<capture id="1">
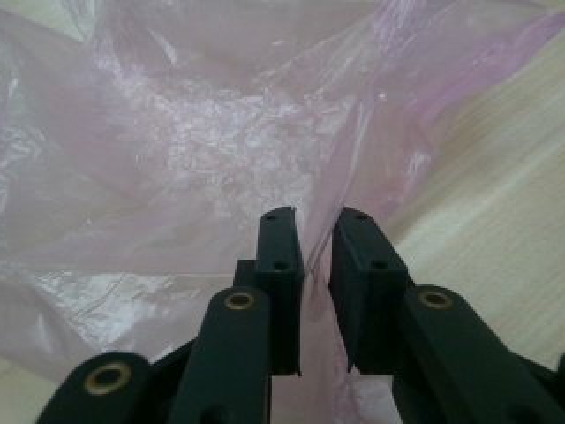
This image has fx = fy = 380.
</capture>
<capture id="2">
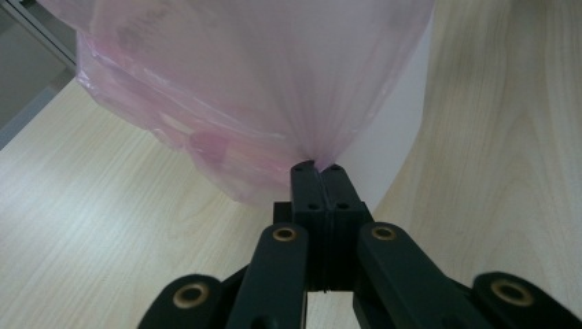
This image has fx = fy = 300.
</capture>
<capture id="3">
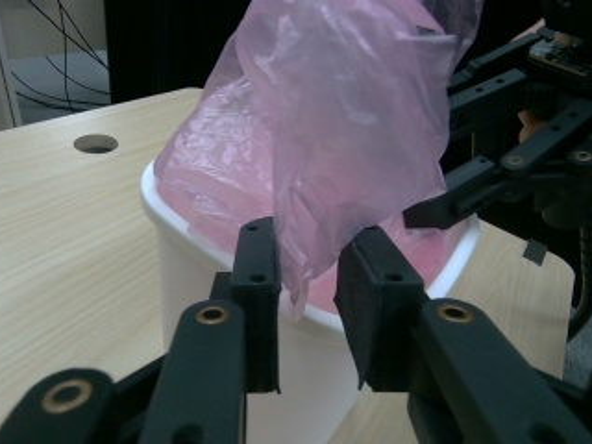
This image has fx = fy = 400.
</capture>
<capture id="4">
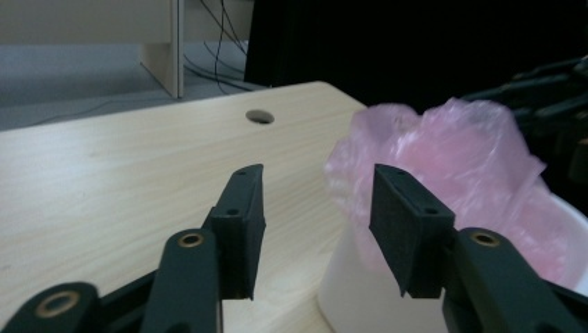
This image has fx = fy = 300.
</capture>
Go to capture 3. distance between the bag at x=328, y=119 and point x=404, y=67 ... 0.8 inches
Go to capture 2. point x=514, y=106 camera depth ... 7.2 inches
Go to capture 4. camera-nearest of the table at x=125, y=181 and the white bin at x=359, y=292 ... the white bin
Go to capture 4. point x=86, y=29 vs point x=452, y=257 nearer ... point x=452, y=257
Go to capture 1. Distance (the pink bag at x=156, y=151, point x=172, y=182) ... 0.8 inches
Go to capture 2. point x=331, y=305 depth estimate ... 6.0 inches
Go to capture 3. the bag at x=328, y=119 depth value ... 3.4 inches
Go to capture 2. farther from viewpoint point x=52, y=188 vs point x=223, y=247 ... point x=52, y=188
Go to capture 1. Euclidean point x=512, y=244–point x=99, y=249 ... 6.0 inches
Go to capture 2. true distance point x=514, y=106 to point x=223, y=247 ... 8.0 inches
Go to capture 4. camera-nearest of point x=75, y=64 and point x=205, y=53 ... point x=75, y=64
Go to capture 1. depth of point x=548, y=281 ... 4.6 inches
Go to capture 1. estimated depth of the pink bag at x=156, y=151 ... 7.0 inches
